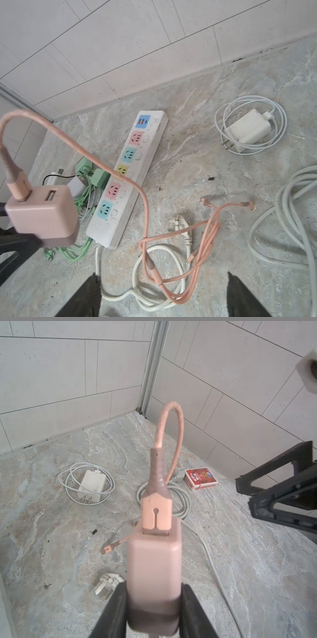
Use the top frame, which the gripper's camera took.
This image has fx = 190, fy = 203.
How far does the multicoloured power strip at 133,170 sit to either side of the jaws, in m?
0.058 meters to the left
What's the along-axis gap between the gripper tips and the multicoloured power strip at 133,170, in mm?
309 millimeters
